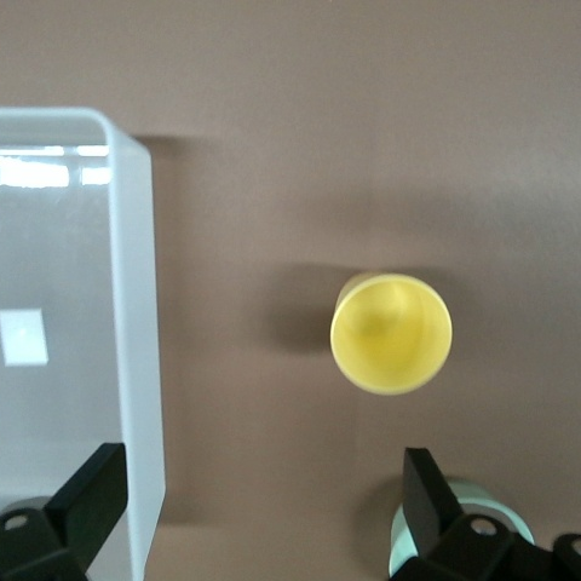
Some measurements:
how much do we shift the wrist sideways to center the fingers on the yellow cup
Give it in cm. 8.8 cm to the right
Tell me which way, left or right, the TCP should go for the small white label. Left
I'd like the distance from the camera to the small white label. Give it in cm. 37.8 cm
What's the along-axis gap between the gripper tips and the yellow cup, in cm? 21.4 cm
